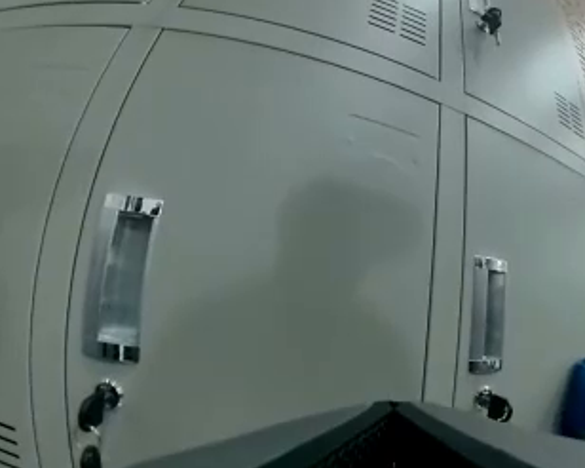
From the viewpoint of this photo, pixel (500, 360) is twenty centimetres away.
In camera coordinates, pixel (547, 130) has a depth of twenty-six centimetres.
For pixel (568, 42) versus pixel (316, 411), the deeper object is pixel (568, 42).
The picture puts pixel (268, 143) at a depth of twenty-two centimetres.
